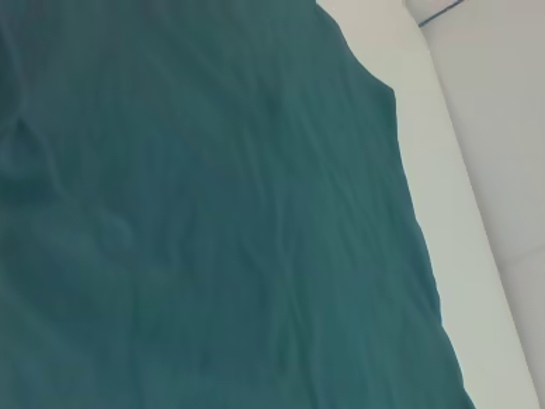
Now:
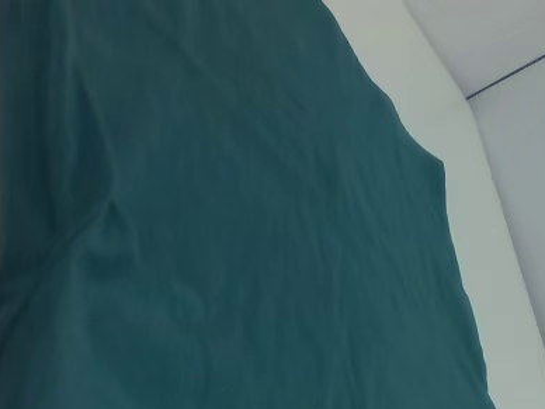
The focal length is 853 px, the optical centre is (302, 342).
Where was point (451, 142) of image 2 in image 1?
[403, 70]
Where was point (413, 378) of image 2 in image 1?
[363, 309]
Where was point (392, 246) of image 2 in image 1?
[340, 175]
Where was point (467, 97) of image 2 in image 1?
[419, 24]
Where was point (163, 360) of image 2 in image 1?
[88, 289]
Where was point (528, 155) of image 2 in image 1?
[483, 83]
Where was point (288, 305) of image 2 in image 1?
[228, 234]
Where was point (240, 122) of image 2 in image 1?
[172, 42]
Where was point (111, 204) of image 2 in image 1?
[21, 121]
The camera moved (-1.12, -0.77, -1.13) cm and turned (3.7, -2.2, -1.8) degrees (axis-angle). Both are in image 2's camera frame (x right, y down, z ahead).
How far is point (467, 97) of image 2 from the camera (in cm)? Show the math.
Match in image 1: (419, 24)
Lens distortion: small
Corrected for the turn = (419, 24) rotated by (-3.7, 2.2, 1.8) degrees = (459, 88)
Disparity in y = 88 − 97 = -9 px, too small to triangulate
Depth by eye ≈ 116.8 cm
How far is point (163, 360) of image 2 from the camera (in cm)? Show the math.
Match in image 1: (88, 289)
Lens distortion: small
Corrected for the turn = (88, 289) rotated by (-3.7, 2.2, 1.8) degrees = (124, 338)
Disparity in x = 124 − 163 = -39 px
Pixels from centre = 124 − 302 = -178 px
Depth = (focal length × move right − pixels from centre × move ahead) ÷ disparity = (853 × (-1.12) − (-178) × (-1.13)) ÷ (-39) = (-955.36 − 201.14) ÷ (-39) = -1156.5 ÷ (-39) = 29.7 cm
